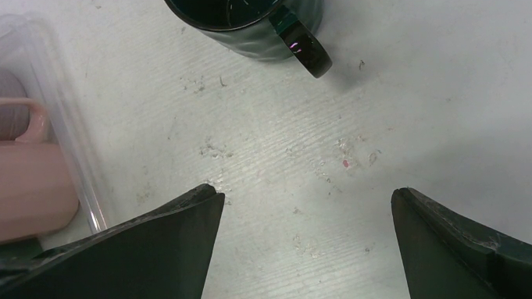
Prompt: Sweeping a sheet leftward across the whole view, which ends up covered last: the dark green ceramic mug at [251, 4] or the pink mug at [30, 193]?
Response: The pink mug.

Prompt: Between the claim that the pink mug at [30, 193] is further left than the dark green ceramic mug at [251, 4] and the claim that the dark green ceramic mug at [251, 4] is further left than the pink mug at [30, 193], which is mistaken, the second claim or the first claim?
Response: The second claim.

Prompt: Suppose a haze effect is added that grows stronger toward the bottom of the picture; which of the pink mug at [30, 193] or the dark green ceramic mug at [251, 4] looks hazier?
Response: The pink mug.

